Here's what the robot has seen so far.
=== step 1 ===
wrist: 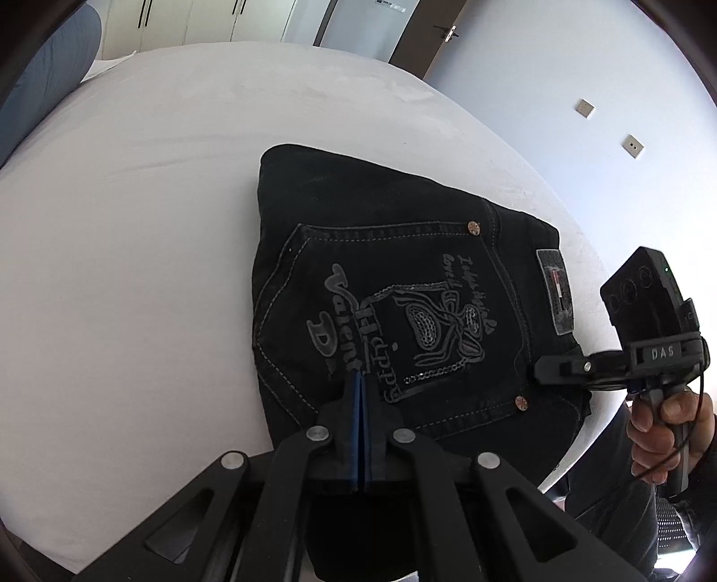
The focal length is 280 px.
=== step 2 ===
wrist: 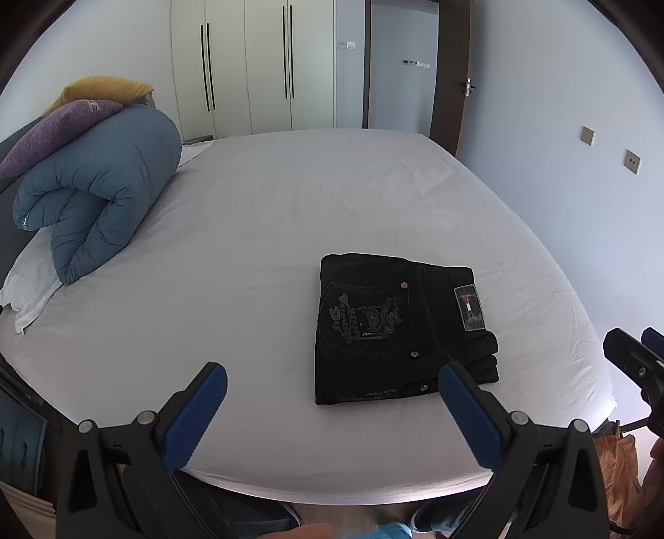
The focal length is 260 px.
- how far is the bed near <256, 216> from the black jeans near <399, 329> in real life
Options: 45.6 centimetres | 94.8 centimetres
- 45.6 centimetres
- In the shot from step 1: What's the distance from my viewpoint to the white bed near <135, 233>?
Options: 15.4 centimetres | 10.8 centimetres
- 15.4 centimetres
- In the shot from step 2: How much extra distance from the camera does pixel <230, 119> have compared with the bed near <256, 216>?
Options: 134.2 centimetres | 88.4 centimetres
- 134.2 centimetres
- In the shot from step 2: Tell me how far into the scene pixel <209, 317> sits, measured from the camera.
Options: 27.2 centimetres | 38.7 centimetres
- 38.7 centimetres
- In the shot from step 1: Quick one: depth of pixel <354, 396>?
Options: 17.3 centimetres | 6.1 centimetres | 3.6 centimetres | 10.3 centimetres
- 10.3 centimetres
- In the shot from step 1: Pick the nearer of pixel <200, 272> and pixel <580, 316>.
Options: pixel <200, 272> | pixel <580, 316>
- pixel <200, 272>
